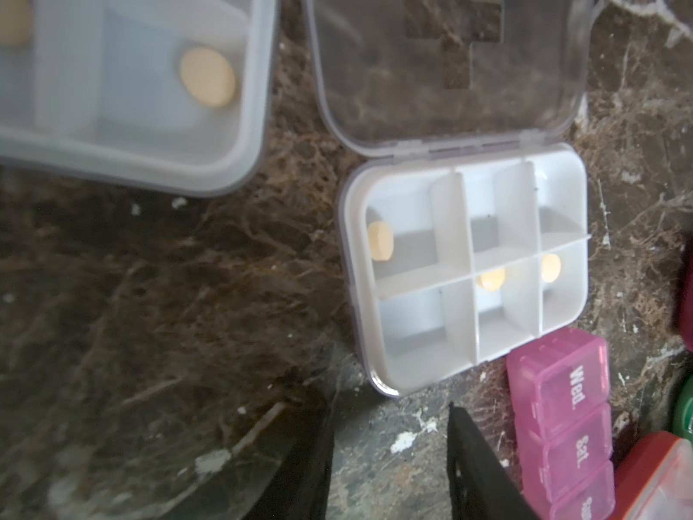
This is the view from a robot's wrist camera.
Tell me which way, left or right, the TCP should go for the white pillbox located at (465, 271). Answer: right
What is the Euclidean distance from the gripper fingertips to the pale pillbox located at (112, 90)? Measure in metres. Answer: 0.109 metres
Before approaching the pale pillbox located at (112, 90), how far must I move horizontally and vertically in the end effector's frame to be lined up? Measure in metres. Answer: 0.060 metres to the left, 0.090 metres up
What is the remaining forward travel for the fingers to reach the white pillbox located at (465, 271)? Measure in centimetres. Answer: 1.5 centimetres
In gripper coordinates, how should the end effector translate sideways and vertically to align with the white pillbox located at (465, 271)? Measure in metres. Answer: 0.023 metres to the right, 0.045 metres up
